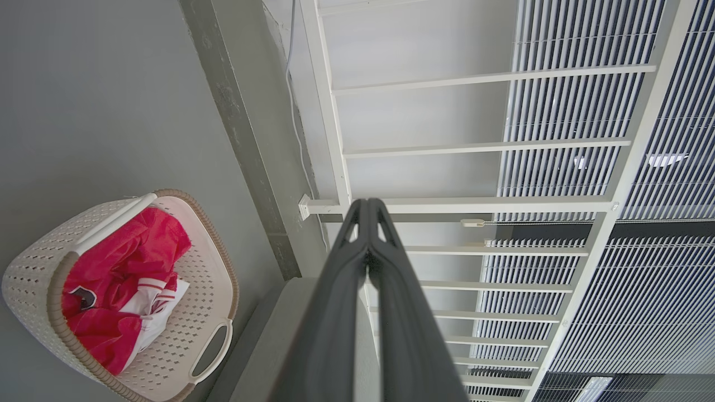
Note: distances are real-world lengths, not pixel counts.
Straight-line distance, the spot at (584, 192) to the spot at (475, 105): 43.1 centimeters.
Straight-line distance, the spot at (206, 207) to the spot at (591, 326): 157.5 centimeters.
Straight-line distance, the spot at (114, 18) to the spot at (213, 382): 72.8 centimeters.
